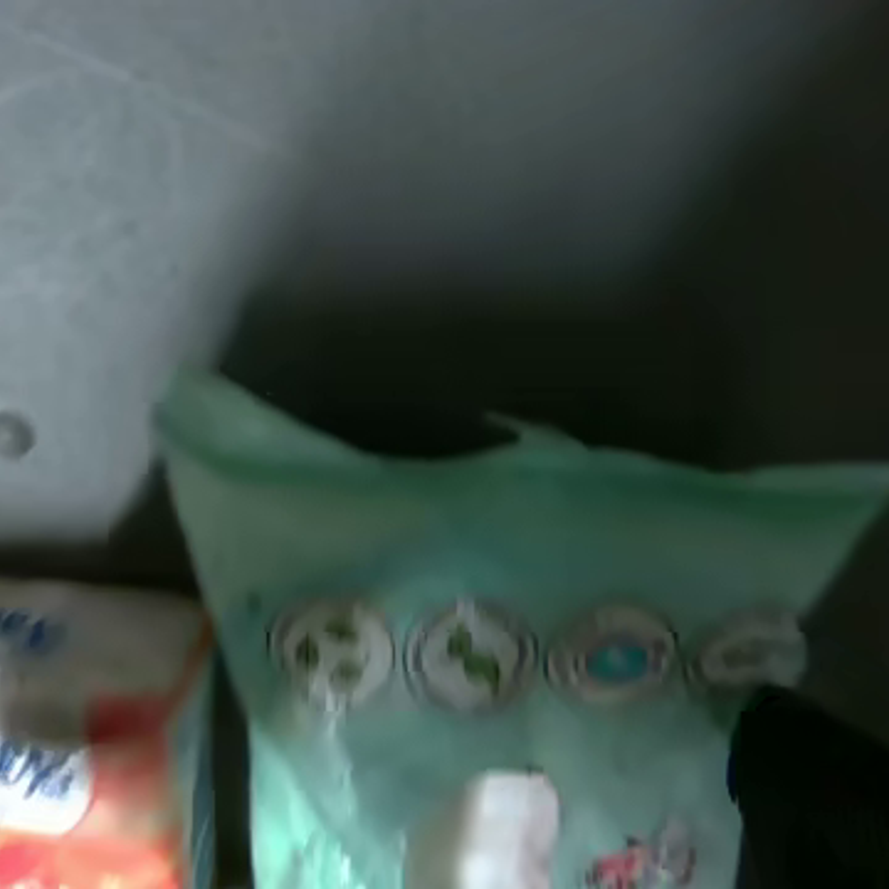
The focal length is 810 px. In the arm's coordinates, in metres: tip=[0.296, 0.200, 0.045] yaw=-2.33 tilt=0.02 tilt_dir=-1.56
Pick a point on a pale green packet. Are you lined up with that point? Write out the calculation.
Pale green packet: pixel (546, 667)
Going straight down, the gripper lands at: (343, 729)
Offset right in the image ≈ 0.022 m
Offset up in the image ≈ 0.011 m
Image right, in the arm's axes = (cos(yaw), sin(yaw)) = (cos(-2.33), sin(-2.33)) = (-0.688, -0.725)
Image up, in the arm's axes = (-sin(yaw), cos(yaw)) = (0.725, -0.688)
Move = offset right × image right + offset up × image up = 0.022 × (-0.688, -0.725) + 0.011 × (0.725, -0.688) = (-0.007, -0.024) m
Target = tip + move = (0.296, 0.200) + (-0.007, -0.024) = (0.289, 0.176) m
Distance to move = √((-0.007)² + (-0.024)²) = 0.025 m
Lined up (within 0.02 m)? 0.025 ≥ 0.02, so no
